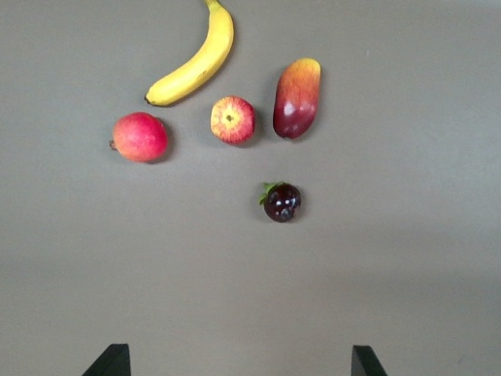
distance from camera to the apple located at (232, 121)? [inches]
21.4 inches
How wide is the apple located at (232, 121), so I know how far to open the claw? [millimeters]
63 millimeters
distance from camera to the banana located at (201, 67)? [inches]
22.1 inches
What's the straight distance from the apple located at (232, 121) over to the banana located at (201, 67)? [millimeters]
101 millimeters
